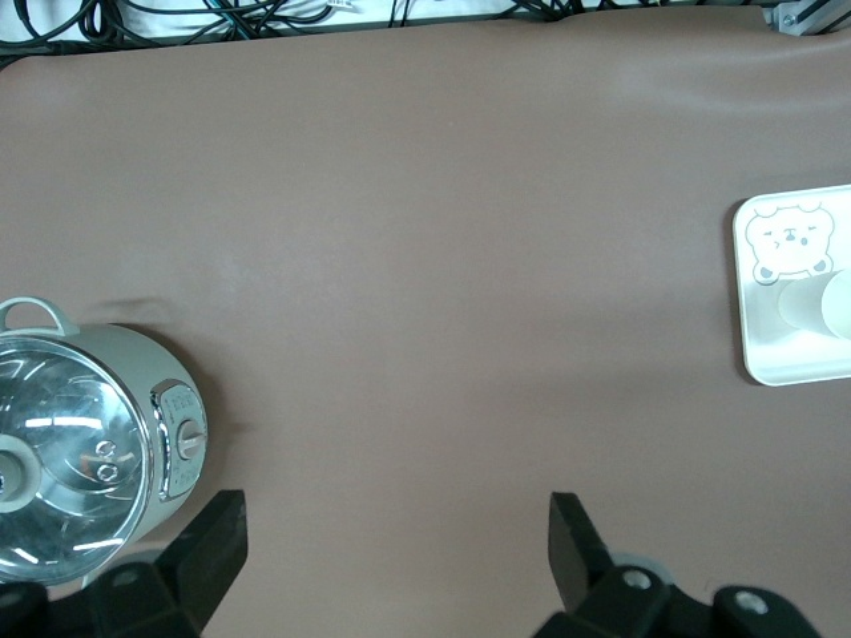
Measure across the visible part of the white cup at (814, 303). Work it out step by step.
Actual size ≈ 5.8 cm
Edge pixels: (814, 277), (814, 331)
Apparent size = 331 - 277 = 54 px
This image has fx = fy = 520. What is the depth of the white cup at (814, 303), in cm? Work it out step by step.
Distance = focal length × actual size / apparent size = 520 × 5.8 / 54 = 55.9 cm
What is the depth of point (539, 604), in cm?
61.9
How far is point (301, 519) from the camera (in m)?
0.618
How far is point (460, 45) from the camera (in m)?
0.590
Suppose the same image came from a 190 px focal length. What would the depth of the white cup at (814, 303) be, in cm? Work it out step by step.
Distance = focal length × actual size / apparent size = 190 × 5.8 / 54 = 20.4 cm
